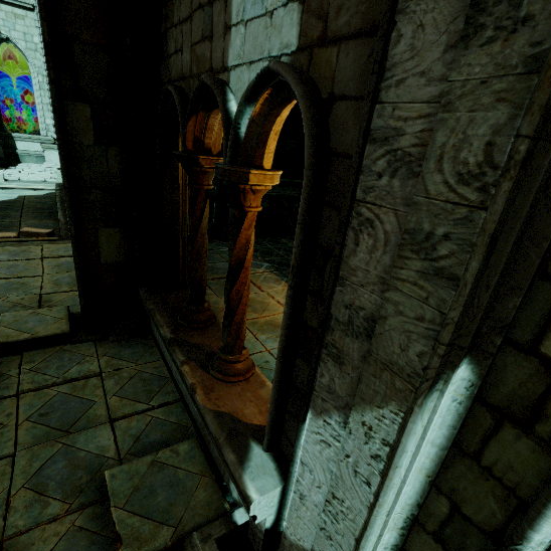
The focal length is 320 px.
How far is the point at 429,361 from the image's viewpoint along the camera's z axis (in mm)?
1078

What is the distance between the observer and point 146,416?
11.0 feet

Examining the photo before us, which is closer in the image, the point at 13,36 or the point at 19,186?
the point at 19,186

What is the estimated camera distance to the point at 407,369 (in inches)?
46.6

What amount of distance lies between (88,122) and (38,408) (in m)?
3.15

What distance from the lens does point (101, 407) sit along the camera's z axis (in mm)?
3391

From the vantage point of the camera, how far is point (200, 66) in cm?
281

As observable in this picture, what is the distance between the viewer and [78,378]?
3.73 meters

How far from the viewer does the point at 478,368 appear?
107 cm

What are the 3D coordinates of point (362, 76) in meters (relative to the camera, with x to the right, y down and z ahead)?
(0.37, -0.84, 1.40)

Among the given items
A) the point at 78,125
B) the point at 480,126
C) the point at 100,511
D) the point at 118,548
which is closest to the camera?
the point at 480,126

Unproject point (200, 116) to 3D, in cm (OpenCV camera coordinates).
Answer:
(-64, -136, 283)

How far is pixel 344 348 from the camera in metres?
1.47

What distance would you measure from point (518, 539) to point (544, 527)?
0.10 m

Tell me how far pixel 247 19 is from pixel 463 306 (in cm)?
218

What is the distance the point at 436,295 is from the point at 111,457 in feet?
10.3

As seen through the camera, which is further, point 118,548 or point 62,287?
point 62,287

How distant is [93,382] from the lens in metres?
3.72

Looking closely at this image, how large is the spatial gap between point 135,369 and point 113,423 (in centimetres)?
83

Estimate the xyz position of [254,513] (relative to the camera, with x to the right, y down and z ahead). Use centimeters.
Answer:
(-13, 152, 199)

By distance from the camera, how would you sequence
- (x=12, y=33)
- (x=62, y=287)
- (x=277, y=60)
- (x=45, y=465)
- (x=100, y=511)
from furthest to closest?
(x=12, y=33)
(x=62, y=287)
(x=45, y=465)
(x=100, y=511)
(x=277, y=60)

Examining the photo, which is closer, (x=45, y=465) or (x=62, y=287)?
(x=45, y=465)

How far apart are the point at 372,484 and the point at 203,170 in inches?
108
